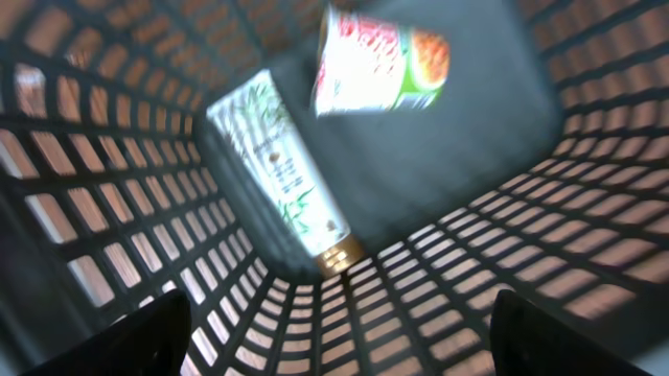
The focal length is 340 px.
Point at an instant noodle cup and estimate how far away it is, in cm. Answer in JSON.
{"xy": [384, 59], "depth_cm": 28.0}
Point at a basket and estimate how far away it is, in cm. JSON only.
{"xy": [503, 194], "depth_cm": 33.4}
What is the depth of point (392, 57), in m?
0.28
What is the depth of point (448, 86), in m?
0.36
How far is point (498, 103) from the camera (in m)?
0.37
